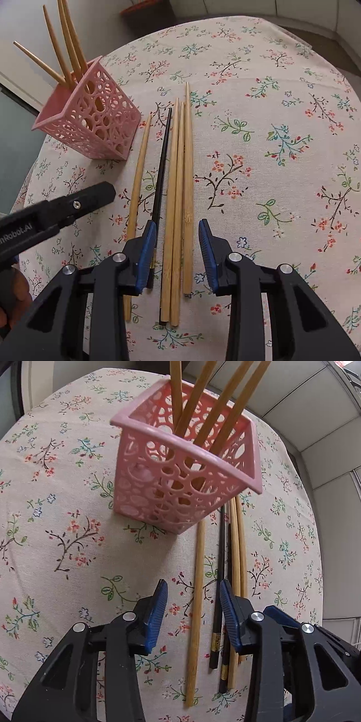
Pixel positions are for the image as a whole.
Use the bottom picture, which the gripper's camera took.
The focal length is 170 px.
The photo places the pink perforated basket at (184, 472) at a depth of 8.0 cm.
The photo places the spot at (313, 429) at a depth of 67.0 cm.
Relative to the camera, the spot at (52, 499) sits at a depth of 12.3 cm.
Seen from the camera, the spot at (90, 529) lies at a depth of 13.3 cm.
In this image, the depth of the spot at (145, 473) is roughly 8.8 cm.
